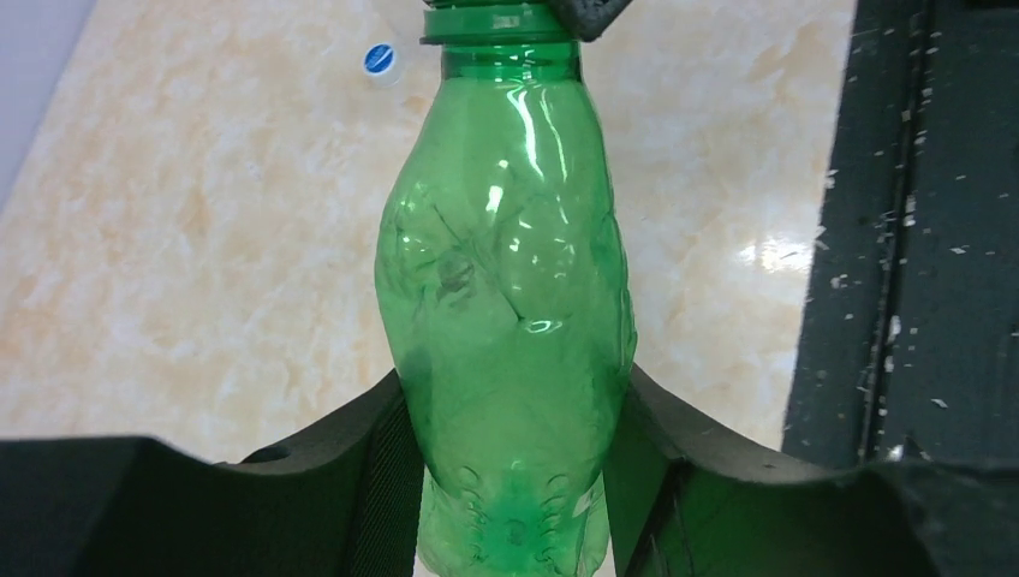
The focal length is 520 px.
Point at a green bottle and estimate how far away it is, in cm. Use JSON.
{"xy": [500, 257], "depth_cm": 9.2}
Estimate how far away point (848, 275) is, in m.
0.276
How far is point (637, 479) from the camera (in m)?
0.099
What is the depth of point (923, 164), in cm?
27.4
